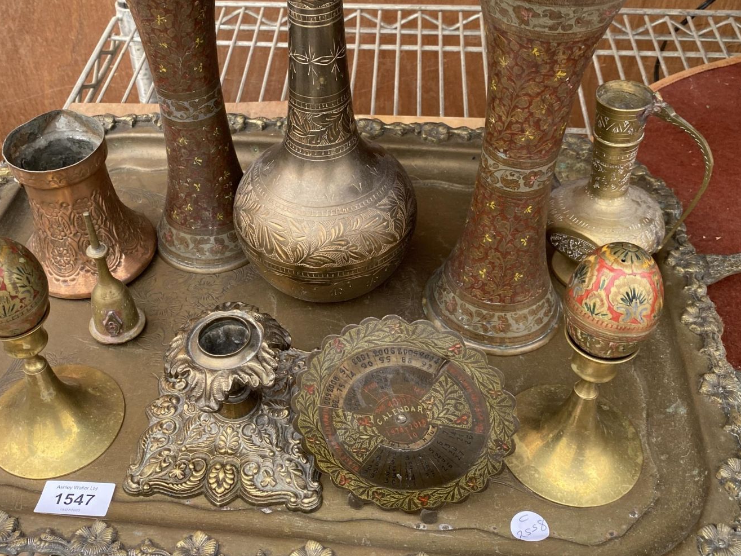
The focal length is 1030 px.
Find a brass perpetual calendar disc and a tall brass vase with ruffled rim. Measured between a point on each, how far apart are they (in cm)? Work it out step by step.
Brass perpetual calendar disc: pixel (404, 414), depth: about 57.7 cm
Tall brass vase with ruffled rim: pixel (320, 156), depth: about 59.9 cm
Gap across the image: about 15.4 cm
Depth gap = 59.9 - 57.7 = 2.2 cm
Distance = sqrt(gap across the image^2 + depth gap^2) = sqrt(15.4^2 + 2.2^2) = 15.6 cm
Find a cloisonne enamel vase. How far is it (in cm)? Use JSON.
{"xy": [525, 122], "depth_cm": 54.6}
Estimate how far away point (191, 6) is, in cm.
60.3
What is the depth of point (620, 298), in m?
0.476
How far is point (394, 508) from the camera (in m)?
0.549
